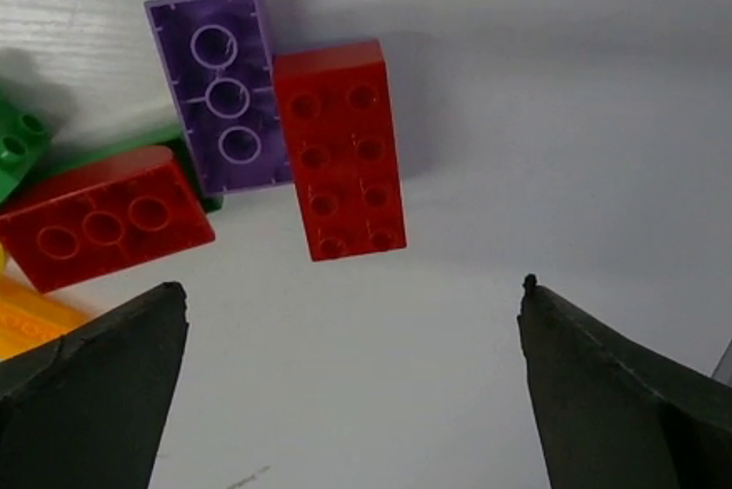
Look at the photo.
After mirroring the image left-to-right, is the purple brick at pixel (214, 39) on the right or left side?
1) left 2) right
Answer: 2) right
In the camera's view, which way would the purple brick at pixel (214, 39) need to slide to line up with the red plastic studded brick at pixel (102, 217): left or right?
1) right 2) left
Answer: 2) left
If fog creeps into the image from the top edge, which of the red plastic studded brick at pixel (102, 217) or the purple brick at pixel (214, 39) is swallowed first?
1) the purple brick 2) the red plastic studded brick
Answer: 1) the purple brick
